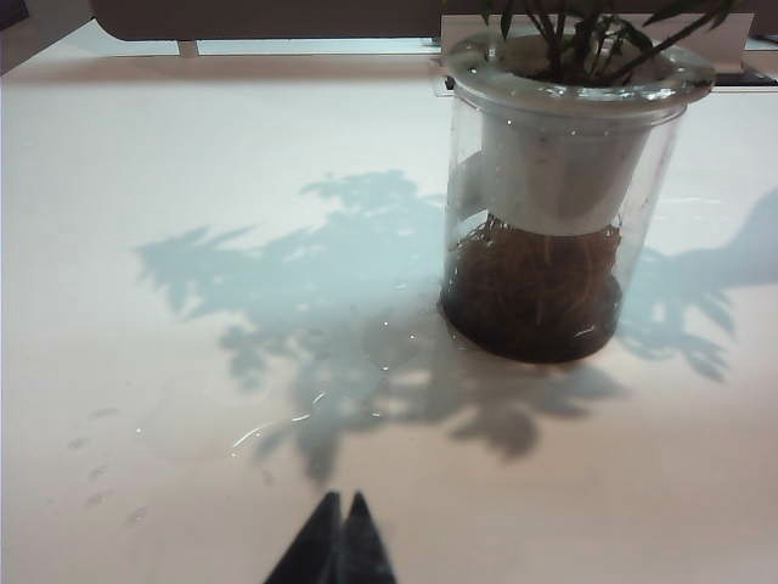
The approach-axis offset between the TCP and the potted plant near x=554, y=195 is 15.7 centimetres.
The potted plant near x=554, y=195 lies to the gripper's right.
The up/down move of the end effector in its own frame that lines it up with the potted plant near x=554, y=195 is 0.3 centimetres up.
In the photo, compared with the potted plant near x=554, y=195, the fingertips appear lower.
